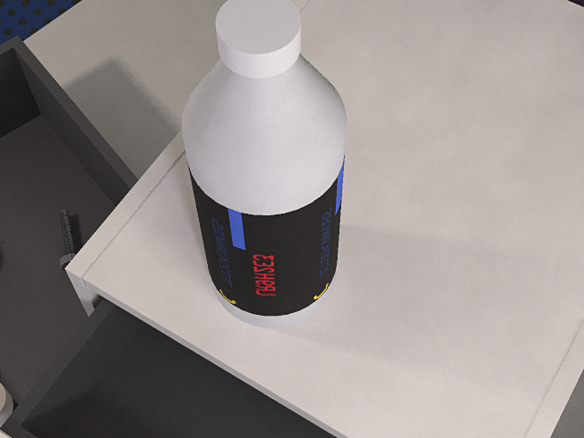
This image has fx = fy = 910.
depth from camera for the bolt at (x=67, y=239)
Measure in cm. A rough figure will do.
95
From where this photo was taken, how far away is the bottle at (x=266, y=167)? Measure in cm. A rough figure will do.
35
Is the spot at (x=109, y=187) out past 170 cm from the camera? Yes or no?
No.
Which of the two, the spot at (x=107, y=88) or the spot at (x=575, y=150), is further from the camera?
spot at (x=107, y=88)
